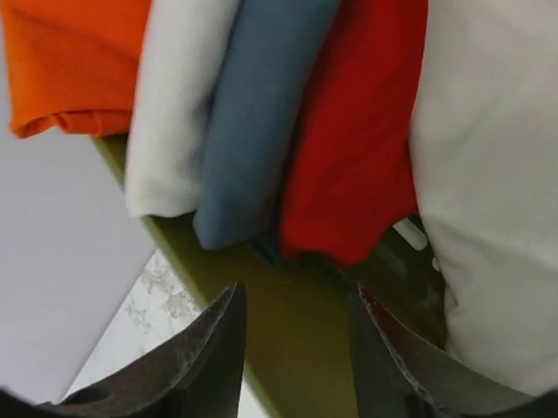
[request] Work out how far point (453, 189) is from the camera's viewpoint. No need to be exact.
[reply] Estimated at 0.22 metres.
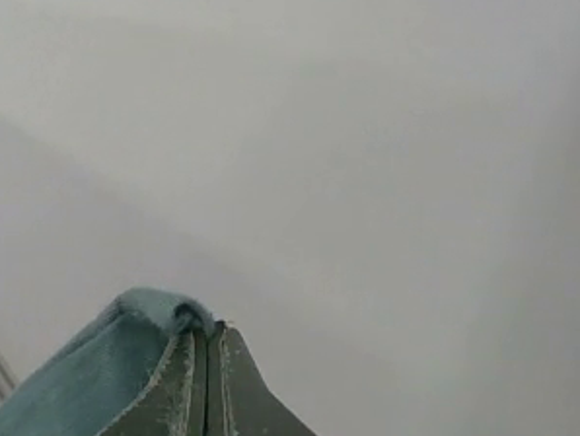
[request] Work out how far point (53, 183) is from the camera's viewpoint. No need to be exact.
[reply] Estimated at 0.91 metres.
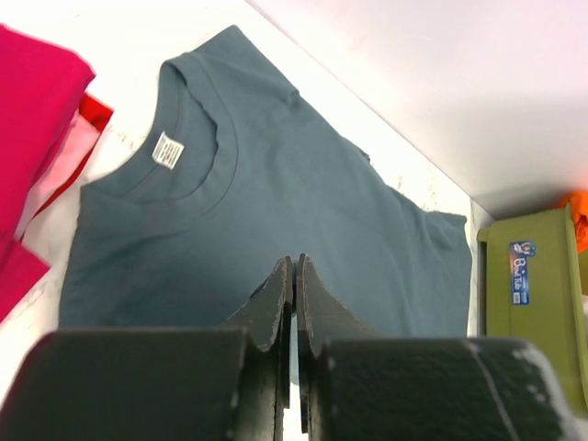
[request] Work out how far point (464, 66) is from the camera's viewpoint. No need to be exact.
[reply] Estimated at 0.48 metres.
